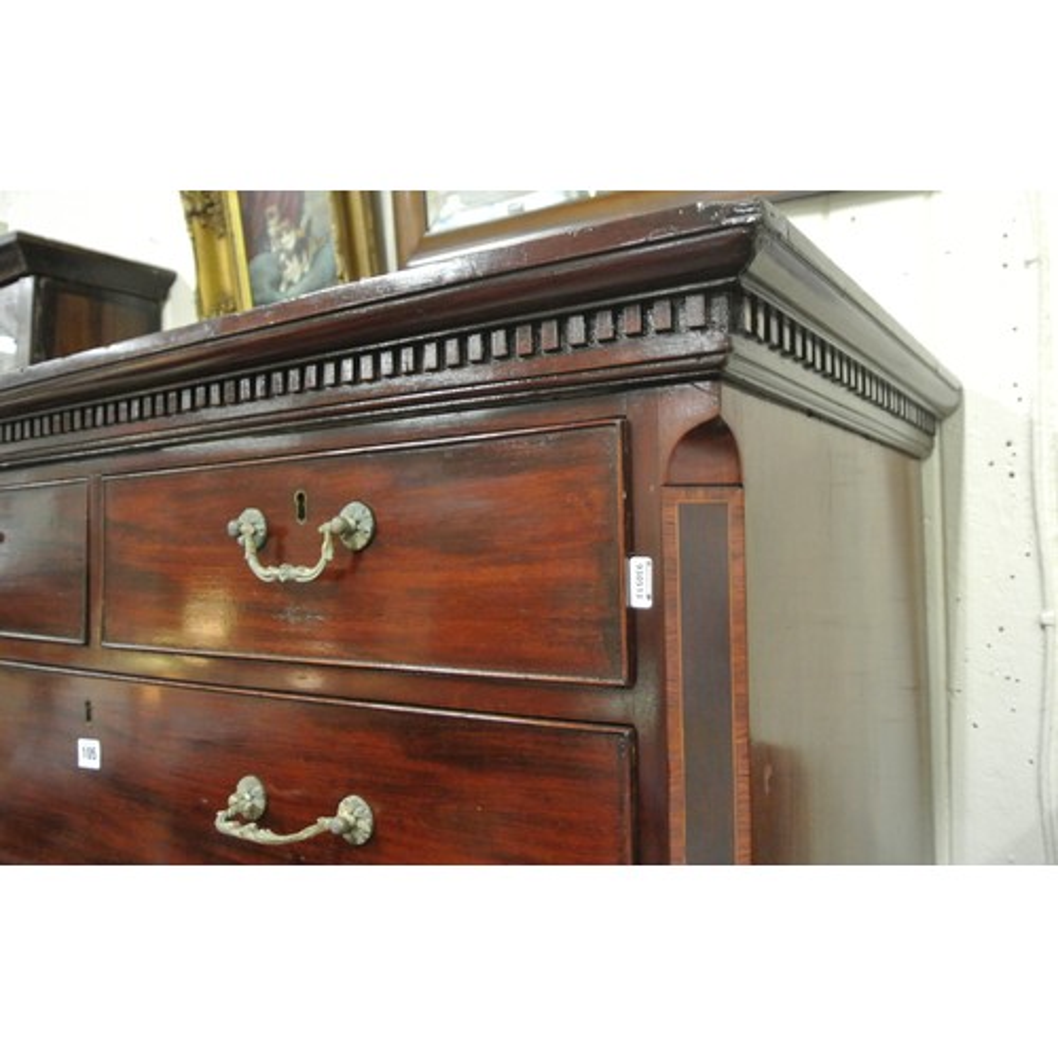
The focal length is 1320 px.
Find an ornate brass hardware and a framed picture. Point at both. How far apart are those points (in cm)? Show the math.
Ornate brass hardware: at (259, 800), depth ≈ 108.2 cm
Framed picture: at (527, 212), depth ≈ 157.5 cm
Offset across the image ≈ 63.8 cm
Depth offset = 157.5 − 108.2 = 49.3 cm
Straight-line distance = √(offset across the image² + depth offset²) = √(63.8² + 49.3²) = 80.6 cm
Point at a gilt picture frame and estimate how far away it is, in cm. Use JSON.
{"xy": [278, 244], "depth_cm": 181.4}
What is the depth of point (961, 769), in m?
1.40
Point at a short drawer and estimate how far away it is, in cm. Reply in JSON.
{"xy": [417, 574], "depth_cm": 100.5}
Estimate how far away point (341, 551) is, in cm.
104.0
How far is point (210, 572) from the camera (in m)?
1.12
